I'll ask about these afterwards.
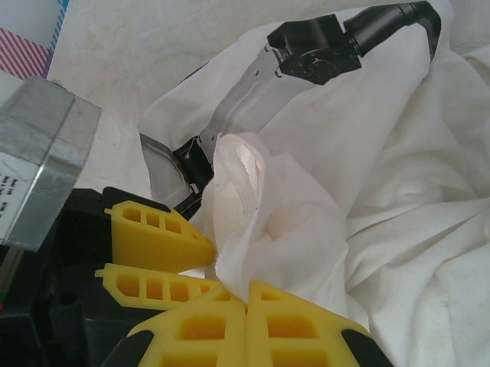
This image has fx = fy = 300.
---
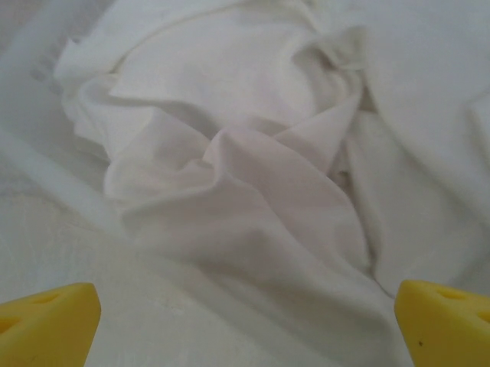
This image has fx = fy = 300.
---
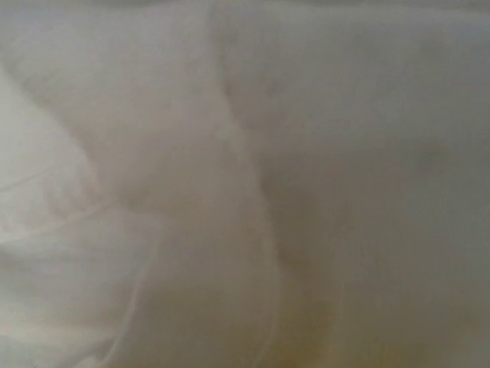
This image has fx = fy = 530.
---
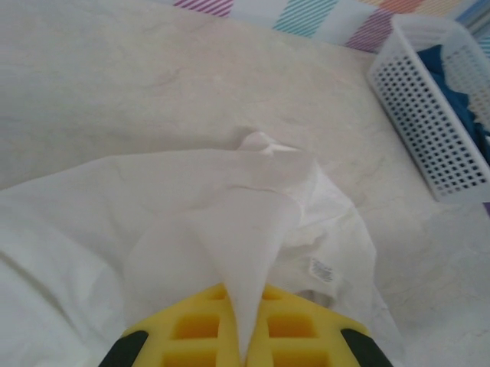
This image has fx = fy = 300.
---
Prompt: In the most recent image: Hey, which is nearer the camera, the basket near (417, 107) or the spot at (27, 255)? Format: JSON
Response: {"answer": "spot at (27, 255)"}

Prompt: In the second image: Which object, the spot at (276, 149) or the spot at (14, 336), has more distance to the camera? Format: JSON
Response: {"answer": "spot at (276, 149)"}

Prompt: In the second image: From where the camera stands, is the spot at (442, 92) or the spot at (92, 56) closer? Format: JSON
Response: {"answer": "spot at (442, 92)"}

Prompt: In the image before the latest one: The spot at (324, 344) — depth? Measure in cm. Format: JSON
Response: {"answer_cm": 8.7}

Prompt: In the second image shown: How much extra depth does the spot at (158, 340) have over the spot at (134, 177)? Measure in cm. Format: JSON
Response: {"answer_cm": 8.7}

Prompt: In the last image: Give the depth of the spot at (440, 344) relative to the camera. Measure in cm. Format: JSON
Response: {"answer_cm": 39.3}

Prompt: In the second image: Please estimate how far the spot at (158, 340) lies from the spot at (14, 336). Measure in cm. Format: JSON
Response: {"answer_cm": 17.8}

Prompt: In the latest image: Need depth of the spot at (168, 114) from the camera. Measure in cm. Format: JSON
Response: {"answer_cm": 35.4}

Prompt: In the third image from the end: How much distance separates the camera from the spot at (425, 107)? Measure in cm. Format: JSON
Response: {"answer_cm": 15.1}

